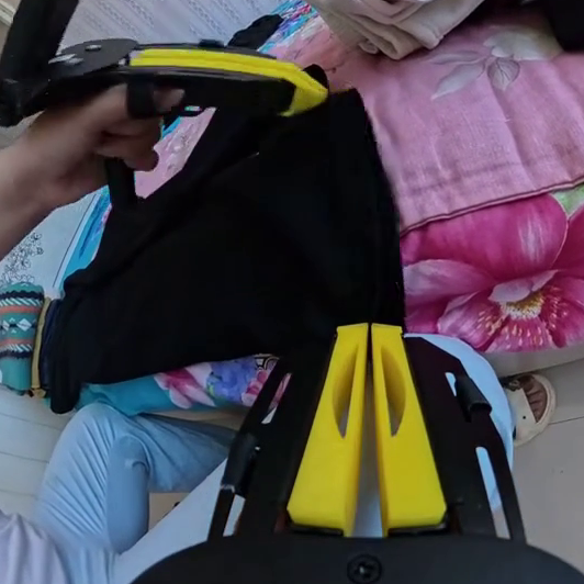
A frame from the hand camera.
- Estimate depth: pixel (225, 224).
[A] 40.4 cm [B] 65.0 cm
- A
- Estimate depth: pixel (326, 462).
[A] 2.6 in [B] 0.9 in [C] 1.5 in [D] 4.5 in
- A
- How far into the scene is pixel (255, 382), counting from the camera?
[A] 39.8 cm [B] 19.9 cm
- A
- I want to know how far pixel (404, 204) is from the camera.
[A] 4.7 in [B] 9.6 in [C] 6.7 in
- B
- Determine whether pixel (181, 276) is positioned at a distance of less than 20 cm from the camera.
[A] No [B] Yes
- A
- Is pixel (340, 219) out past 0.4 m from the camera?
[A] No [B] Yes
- A
